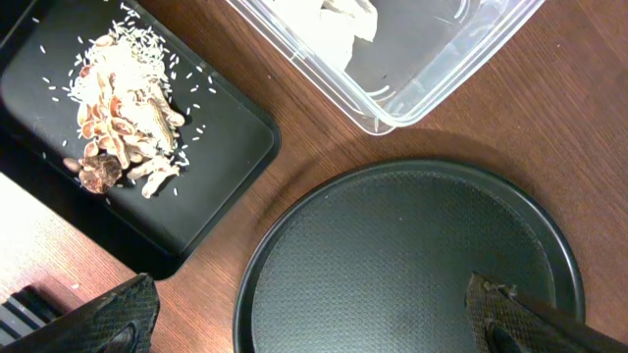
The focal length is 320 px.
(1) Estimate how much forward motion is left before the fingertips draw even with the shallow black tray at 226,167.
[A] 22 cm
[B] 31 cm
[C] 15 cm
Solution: [A] 22 cm
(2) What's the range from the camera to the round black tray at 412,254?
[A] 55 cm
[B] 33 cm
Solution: [B] 33 cm
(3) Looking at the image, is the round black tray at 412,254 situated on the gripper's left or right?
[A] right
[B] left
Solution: [A] right
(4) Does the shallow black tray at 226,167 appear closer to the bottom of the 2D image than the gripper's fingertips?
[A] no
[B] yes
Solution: [A] no
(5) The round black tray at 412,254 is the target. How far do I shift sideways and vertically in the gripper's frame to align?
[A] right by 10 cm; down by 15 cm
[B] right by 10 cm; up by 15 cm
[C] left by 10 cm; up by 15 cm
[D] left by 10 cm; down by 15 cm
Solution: [A] right by 10 cm; down by 15 cm
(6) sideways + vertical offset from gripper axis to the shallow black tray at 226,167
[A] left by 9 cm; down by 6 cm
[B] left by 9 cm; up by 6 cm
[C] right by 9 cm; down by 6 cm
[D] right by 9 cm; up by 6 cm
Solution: [A] left by 9 cm; down by 6 cm
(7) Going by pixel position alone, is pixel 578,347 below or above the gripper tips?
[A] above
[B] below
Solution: [B] below
